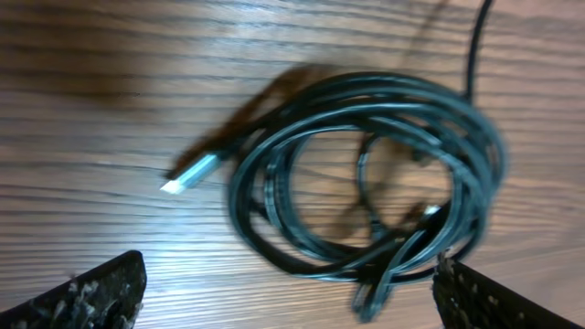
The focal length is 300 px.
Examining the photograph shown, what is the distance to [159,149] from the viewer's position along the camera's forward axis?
0.432 feet

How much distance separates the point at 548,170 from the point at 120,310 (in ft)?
0.982

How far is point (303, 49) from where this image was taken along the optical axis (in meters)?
0.132

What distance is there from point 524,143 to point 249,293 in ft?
0.715

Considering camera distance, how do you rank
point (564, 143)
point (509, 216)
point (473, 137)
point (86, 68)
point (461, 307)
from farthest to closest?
point (509, 216) > point (564, 143) > point (473, 137) > point (86, 68) > point (461, 307)

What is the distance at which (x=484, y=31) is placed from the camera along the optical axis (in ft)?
0.519

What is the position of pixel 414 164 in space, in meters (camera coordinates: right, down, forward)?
(0.076, -0.001, 0.185)

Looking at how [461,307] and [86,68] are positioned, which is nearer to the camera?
[461,307]

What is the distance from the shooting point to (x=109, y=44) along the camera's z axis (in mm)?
109

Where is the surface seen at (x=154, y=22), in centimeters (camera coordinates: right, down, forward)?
(-5.2, -5.3, 11.0)

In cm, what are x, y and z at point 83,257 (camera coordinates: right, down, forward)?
(-10.2, 4.5, 14.3)

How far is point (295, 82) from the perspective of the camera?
138 millimetres

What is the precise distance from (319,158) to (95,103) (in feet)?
0.342

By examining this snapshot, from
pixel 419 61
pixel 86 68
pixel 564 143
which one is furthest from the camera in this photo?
pixel 564 143

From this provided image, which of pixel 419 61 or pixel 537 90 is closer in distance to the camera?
pixel 419 61

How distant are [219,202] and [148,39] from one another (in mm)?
80

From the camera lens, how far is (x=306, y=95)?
0.131 m

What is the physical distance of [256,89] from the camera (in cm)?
13.3

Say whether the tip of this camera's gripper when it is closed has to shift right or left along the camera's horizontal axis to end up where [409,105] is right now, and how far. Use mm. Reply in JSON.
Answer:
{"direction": "right", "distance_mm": 47}

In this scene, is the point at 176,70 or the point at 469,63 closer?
the point at 176,70

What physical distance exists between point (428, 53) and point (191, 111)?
0.122 m

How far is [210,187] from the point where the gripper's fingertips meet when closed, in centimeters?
7.0

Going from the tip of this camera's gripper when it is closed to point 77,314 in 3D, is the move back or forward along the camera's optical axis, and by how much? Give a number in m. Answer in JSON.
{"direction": "back", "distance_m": 0.029}

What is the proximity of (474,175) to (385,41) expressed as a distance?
74 millimetres

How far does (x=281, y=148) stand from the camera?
13.7 cm

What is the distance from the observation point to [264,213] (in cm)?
16.4

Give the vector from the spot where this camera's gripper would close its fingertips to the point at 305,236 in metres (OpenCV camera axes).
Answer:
(0.008, 0.006, 0.072)
